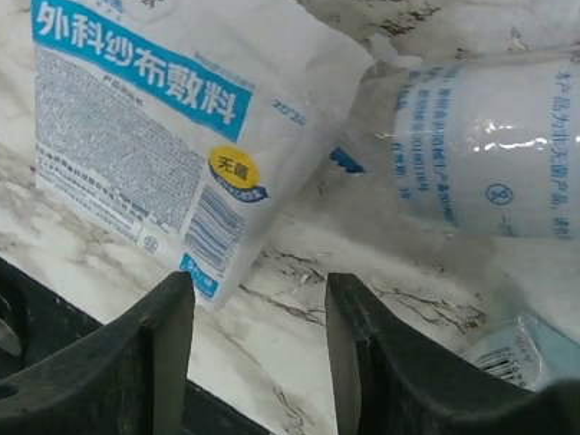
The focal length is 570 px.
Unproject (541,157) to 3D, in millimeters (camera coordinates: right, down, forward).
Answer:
(41, -10, 92)

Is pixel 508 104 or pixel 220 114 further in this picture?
pixel 220 114

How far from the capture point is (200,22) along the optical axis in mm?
129

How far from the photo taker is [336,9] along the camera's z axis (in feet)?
0.427

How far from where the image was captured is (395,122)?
10.6 centimetres

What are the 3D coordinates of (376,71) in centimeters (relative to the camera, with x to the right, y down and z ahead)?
(2.0, -3.5, 13.3)

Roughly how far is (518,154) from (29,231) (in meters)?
0.223

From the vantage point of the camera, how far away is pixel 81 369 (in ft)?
0.274

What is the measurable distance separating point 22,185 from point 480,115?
202 millimetres

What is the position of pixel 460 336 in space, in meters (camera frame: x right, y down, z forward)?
(0.049, 0.034, 0.164)

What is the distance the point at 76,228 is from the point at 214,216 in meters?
0.097

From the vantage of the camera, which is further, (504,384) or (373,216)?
(373,216)

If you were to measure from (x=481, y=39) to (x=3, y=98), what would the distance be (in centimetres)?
17.4

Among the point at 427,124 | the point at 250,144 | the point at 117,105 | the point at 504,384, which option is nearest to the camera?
the point at 504,384

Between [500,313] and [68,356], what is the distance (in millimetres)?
112

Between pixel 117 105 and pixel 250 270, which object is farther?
pixel 250 270

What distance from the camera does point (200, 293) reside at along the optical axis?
18.8 centimetres

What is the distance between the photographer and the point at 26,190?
0.235 meters

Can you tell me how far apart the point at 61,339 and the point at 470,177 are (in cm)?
25.9

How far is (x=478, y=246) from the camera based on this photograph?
14.6 centimetres

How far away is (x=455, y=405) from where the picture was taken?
0.062m

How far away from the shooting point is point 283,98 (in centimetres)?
12.7

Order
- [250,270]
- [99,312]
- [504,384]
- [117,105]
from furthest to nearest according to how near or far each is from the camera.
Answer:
1. [99,312]
2. [250,270]
3. [117,105]
4. [504,384]
